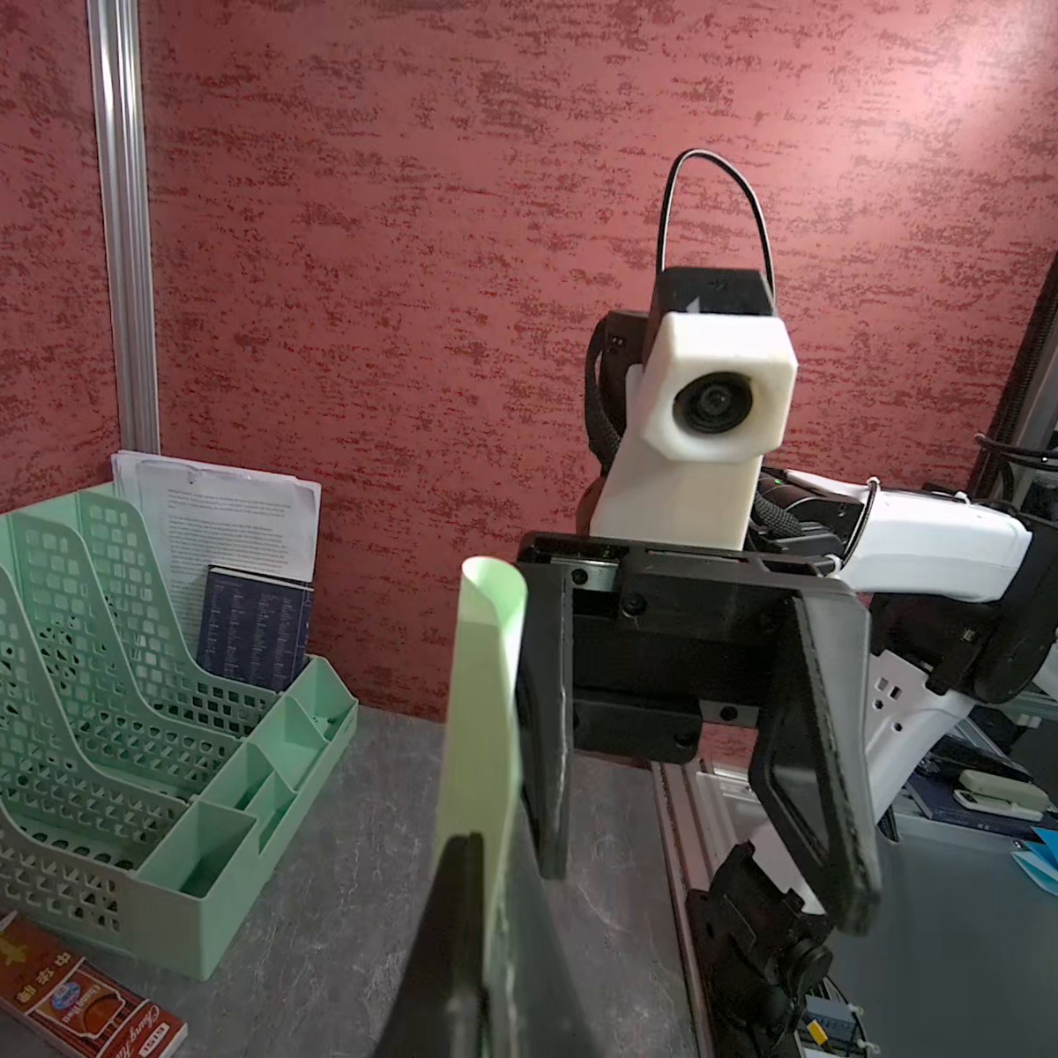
**Suppose a coordinate system puts the red packet @ (18,964) at a lower x than the dark blue booklet. Toward which image side, left or right, does x increase?**
right

**Printing this photo line by line beginning at the top, would the dark blue booklet start printing later than the red packet @ (18,964)?**
no

**If a marble started at the dark blue booklet and rolled straight toward the right edge of the photo, would it cross the photo's centre line?**
yes

**If the hand sits mid-frame, which side of it, right or left, has more room to spare because of the red packet @ (18,964)?**
right

**If the gripper always grabs whichever remaining object is closest to the camera, would it grab the red packet @ (18,964) earlier than the dark blue booklet?**
yes

